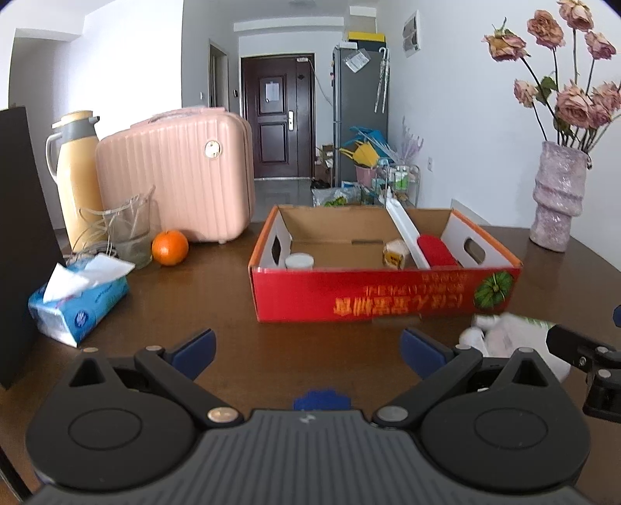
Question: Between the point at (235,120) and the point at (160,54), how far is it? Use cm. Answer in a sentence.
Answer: I'd say 261.9 centimeters.

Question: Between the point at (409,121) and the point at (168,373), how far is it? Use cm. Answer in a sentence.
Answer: I'd say 248.1 centimeters.

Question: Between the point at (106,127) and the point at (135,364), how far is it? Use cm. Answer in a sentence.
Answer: I'd say 330.1 centimeters.

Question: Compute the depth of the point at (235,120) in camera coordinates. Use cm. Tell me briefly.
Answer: 43.8 centimeters from the camera.

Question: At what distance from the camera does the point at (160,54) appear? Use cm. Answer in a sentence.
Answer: I'd estimate 196.4 centimeters.

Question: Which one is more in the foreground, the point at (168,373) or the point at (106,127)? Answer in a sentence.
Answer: The point at (168,373) is closer.

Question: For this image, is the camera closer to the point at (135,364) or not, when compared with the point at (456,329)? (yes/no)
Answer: Yes

